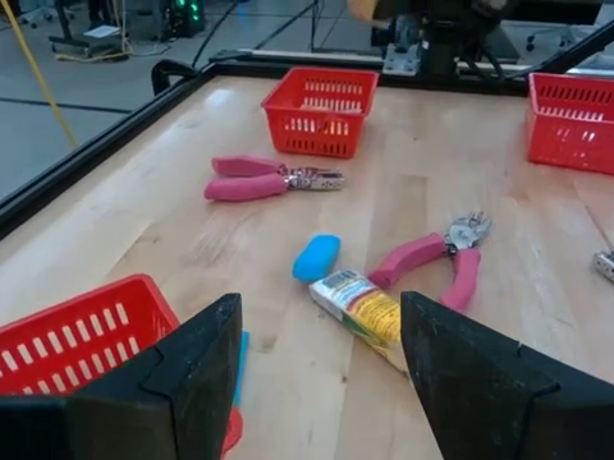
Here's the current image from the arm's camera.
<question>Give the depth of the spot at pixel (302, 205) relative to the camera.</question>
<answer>Close to 381 millimeters.</answer>
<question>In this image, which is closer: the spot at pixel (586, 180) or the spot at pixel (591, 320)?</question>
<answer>The spot at pixel (591, 320) is the nearer one.</answer>
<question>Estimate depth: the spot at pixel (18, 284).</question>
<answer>Around 289 millimeters.</answer>
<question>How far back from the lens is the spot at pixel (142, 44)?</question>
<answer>3794 millimeters from the camera.</answer>
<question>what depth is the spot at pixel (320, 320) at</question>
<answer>272 millimeters.</answer>
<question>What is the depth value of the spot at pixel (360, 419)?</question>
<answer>About 218 millimeters.</answer>
